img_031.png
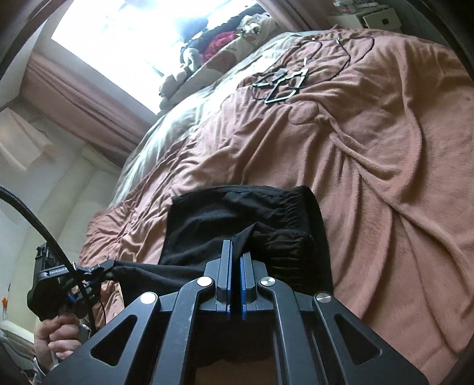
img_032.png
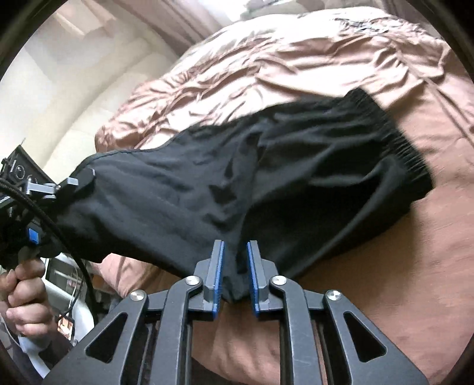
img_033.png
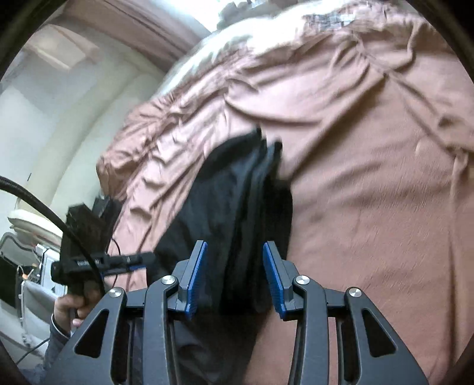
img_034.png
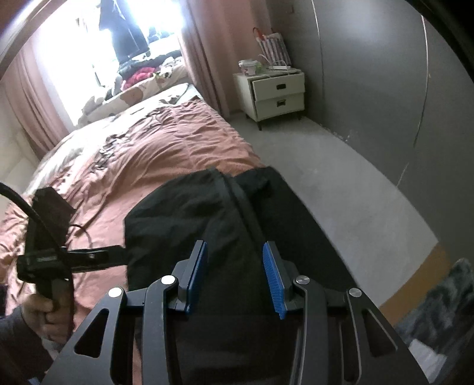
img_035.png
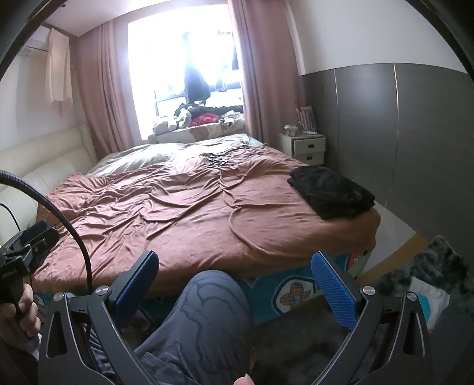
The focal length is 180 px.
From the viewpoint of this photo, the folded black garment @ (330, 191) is 53.1 cm away.
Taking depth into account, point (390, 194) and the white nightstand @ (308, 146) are 103.7 cm apart.
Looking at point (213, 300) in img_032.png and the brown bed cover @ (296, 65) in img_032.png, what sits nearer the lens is point (213, 300) in img_032.png.
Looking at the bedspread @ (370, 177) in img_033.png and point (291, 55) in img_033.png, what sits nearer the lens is the bedspread @ (370, 177) in img_033.png.
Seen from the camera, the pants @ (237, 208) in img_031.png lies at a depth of 21.7 cm.
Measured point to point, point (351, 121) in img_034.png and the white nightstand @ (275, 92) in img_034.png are 62.1 cm apart.
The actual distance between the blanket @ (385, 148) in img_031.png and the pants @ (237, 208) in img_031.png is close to 18.0 cm.
